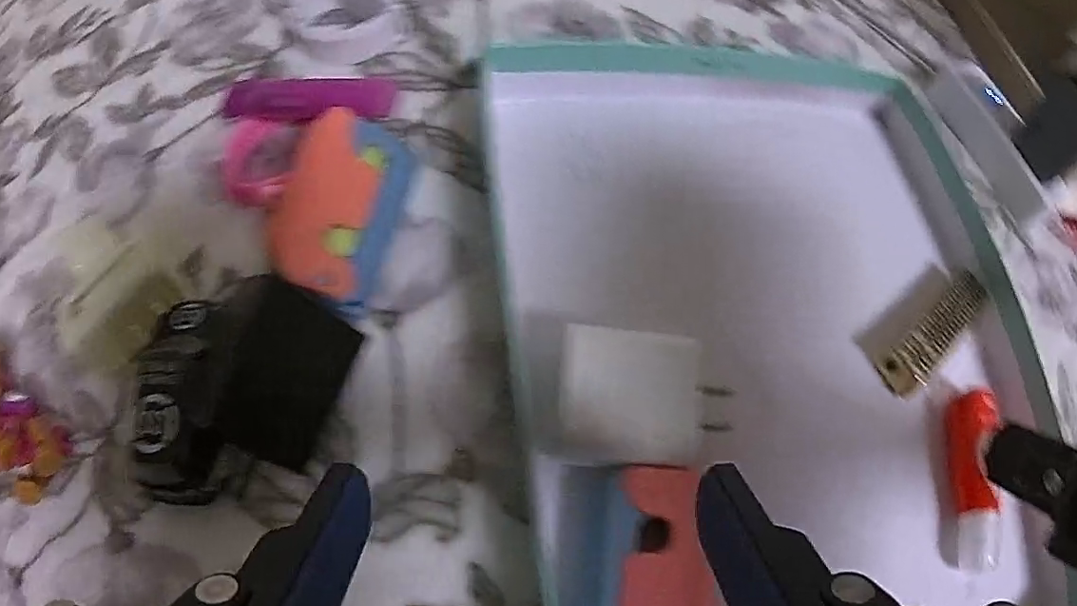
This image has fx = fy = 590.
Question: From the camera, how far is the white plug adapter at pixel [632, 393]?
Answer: Somewhere near 16.8cm.

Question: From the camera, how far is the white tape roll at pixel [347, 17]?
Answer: Somewhere near 27.2cm.

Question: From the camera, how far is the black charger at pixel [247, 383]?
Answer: Somewhere near 15.2cm.

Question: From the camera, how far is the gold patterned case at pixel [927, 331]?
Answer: Somewhere near 19.9cm.

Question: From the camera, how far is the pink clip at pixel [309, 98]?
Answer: Somewhere near 21.3cm.

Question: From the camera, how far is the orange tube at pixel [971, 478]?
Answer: Somewhere near 17.4cm.

